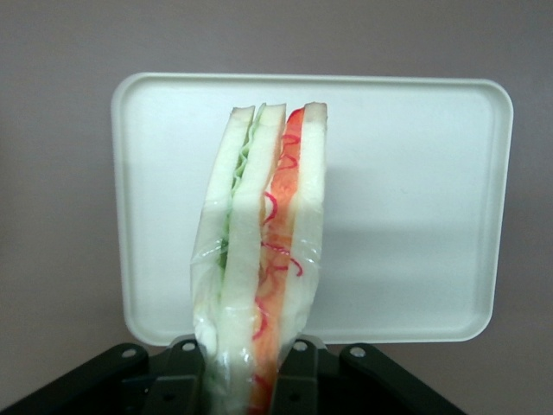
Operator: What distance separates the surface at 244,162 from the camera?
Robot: around 13.2 centimeters
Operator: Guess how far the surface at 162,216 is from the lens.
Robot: around 33.0 centimeters
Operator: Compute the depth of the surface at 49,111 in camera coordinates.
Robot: around 31.4 centimeters
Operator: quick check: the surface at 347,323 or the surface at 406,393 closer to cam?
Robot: the surface at 406,393
